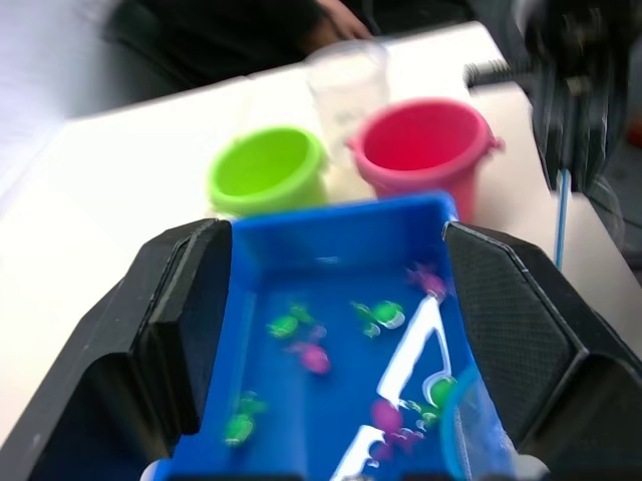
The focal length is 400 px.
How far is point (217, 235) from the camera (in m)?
0.08
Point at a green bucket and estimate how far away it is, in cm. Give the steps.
Pixel: (264, 157)
Edge pixels: (208, 178), (324, 162)
Span in the image = sqrt((324 - 208)^2 + (178 - 162)^2) = 117 px
Actual span: about 9.7 cm
Distance from the camera = focal length * actual span / span in the image = 400 * 9.7 / 117 = 33.2 cm
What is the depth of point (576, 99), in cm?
15.0
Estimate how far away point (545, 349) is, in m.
0.06
